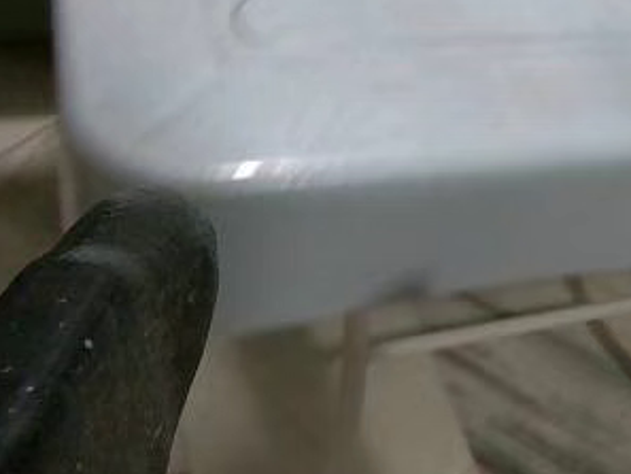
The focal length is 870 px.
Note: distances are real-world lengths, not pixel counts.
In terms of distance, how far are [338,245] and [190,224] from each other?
3.08 inches

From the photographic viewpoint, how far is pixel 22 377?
0.066 meters

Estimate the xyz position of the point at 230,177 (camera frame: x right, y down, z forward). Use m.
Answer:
(-0.015, -0.011, 0.161)

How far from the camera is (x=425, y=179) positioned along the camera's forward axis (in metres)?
0.168

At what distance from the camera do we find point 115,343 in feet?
0.241

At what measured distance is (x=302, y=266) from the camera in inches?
6.92

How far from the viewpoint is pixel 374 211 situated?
169 millimetres

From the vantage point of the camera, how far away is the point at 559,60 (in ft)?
0.638

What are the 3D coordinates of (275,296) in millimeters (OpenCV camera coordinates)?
(-8, 12, 180)

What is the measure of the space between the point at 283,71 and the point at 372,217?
0.122 ft

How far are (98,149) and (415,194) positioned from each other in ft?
0.196

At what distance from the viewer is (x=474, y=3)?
20.4 cm

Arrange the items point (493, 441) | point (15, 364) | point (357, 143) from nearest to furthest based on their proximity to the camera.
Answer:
point (15, 364) < point (357, 143) < point (493, 441)

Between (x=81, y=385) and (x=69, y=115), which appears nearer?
(x=81, y=385)

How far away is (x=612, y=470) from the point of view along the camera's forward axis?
92.4 cm

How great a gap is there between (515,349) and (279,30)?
0.861 meters

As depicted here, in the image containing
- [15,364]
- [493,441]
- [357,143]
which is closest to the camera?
[15,364]

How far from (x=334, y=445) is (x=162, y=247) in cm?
79.1

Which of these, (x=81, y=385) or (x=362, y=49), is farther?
(x=362, y=49)

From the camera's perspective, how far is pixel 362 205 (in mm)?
167

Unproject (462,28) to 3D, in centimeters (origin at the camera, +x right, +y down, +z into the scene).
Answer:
(3.4, -4.9, 19.8)

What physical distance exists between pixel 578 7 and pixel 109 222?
0.157 meters

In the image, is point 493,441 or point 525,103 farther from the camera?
point 493,441
